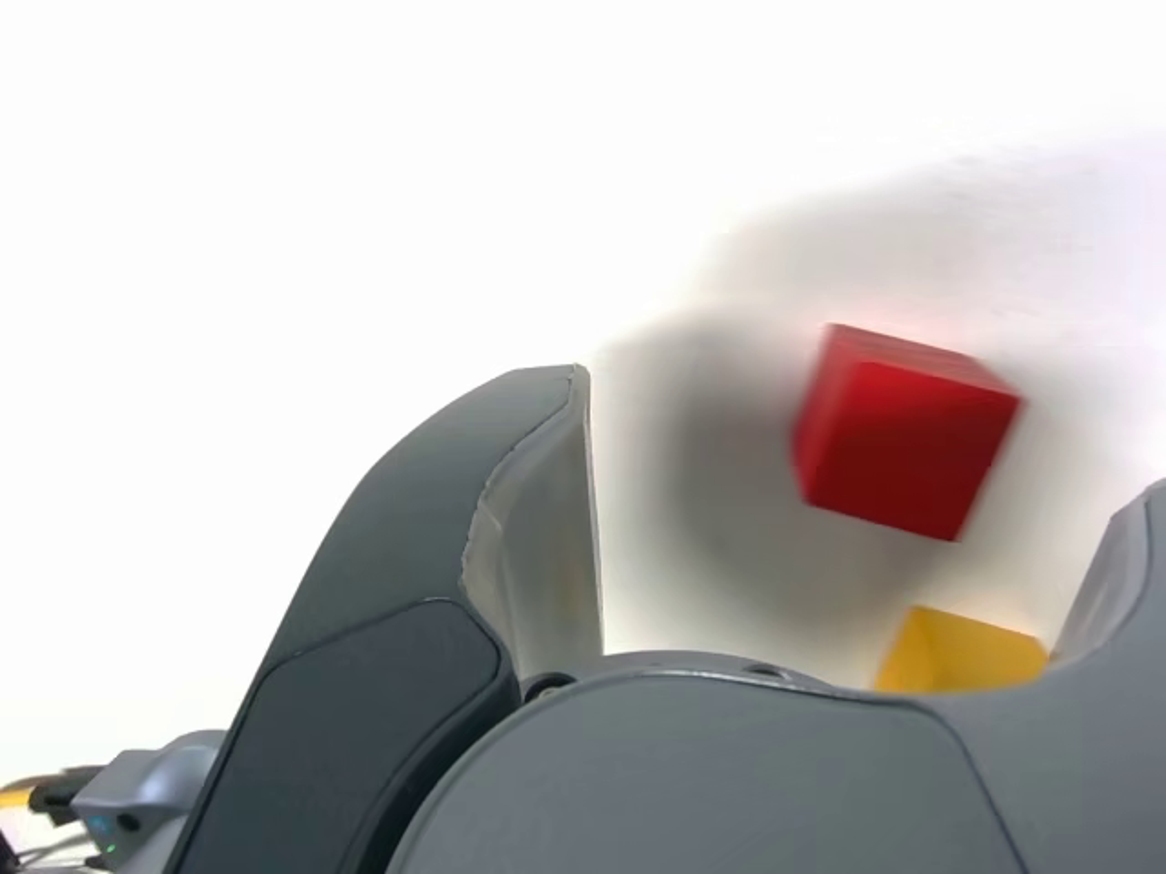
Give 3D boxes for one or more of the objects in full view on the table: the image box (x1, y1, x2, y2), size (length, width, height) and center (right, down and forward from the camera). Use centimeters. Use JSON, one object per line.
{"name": "red cube", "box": [793, 326, 1020, 541], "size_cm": [4.0, 4.0, 4.1], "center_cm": [8.0, -0.5, 18.8]}

